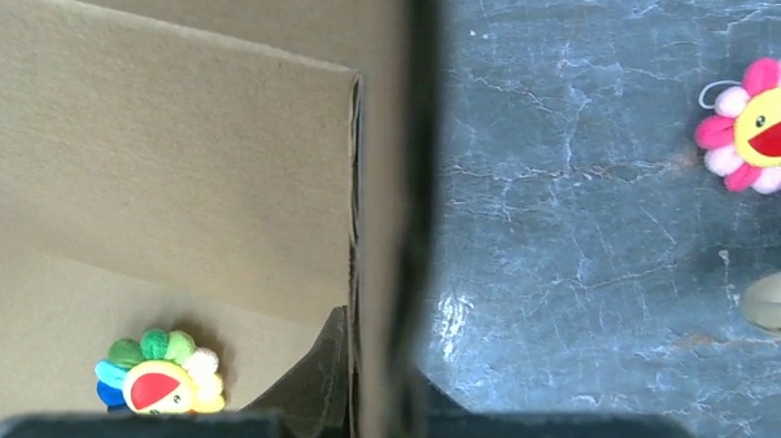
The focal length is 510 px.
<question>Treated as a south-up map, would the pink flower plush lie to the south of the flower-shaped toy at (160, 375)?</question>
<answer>yes</answer>
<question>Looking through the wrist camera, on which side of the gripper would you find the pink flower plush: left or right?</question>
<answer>right</answer>
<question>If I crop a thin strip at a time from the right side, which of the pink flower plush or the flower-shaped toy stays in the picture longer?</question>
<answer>the flower-shaped toy</answer>
